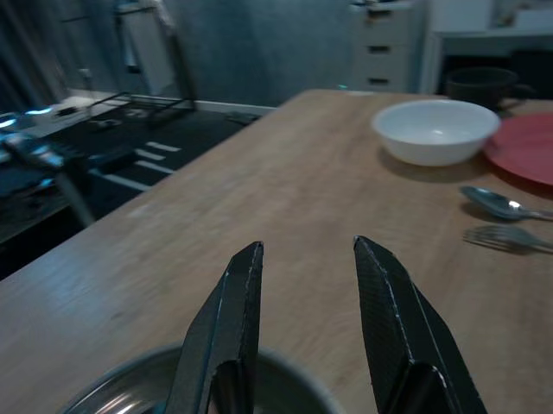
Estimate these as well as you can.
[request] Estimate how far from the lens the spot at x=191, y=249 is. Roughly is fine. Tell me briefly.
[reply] I'd estimate 38 cm.
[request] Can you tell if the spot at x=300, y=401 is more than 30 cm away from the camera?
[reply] no
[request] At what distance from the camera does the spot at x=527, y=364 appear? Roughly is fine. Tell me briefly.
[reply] Maybe 22 cm.
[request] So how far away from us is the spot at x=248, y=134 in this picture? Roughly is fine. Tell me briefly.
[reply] 65 cm or so.
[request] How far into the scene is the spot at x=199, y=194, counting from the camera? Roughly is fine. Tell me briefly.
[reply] Somewhere near 48 cm.
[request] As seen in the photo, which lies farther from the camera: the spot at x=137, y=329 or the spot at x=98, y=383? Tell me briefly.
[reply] The spot at x=137, y=329 is deeper.
